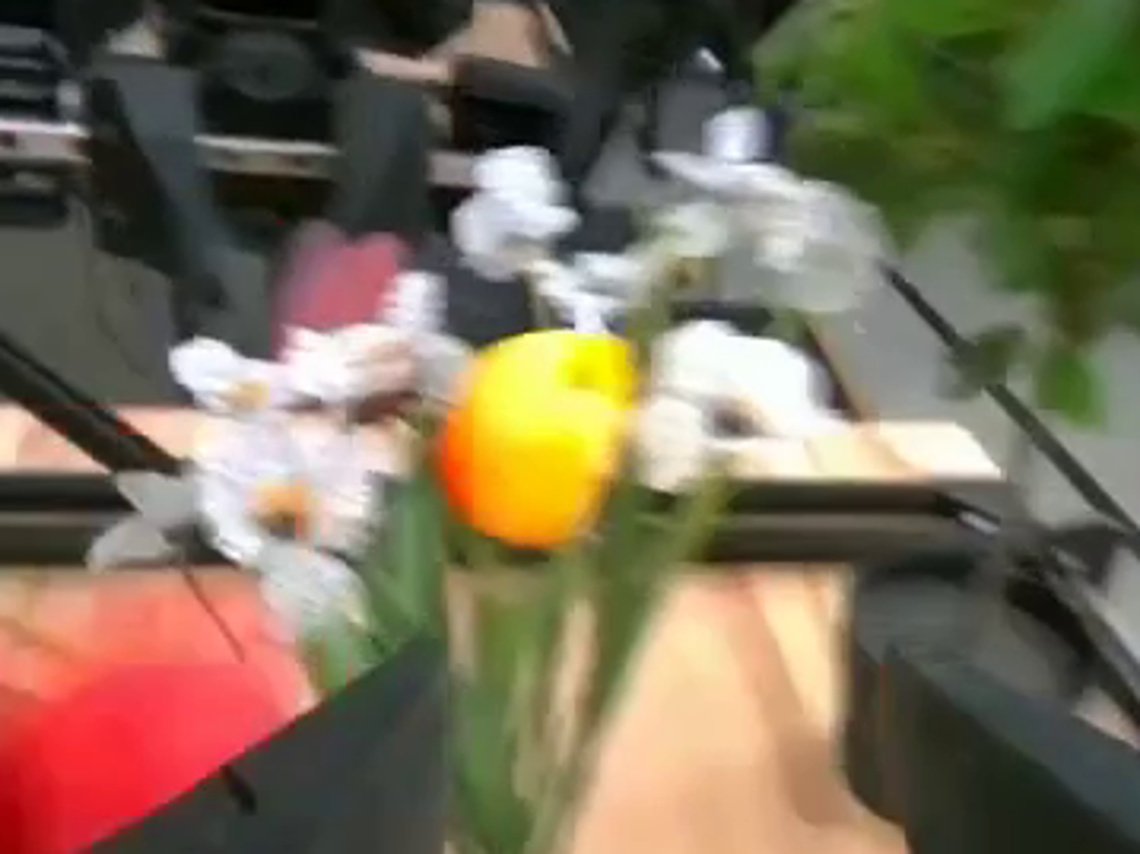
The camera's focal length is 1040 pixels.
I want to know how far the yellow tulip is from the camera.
0.172 m.

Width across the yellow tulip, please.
0.030 m.

